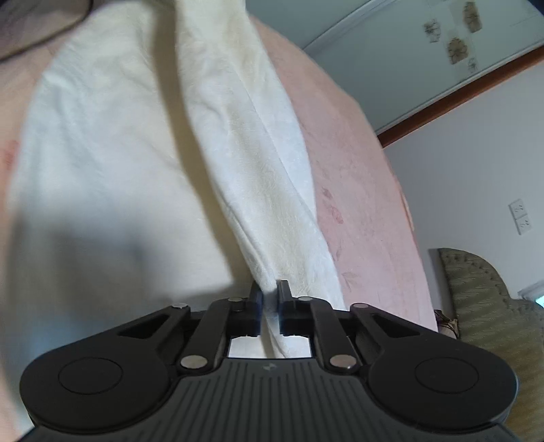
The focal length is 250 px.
Question: Is it more than 200 mm from the camera to pixel column 393, row 259?
(A) No
(B) Yes
Answer: (B)

Question: Is it more than 280 mm from the camera to pixel column 117, row 139?
(A) Yes
(B) No
Answer: (B)

Question: Is it more than 75 mm from the camera to pixel column 141, row 265?
(A) No
(B) Yes
Answer: (B)

Question: Is it more than 70 mm from the camera to pixel column 160, row 221?
(A) Yes
(B) No
Answer: (A)

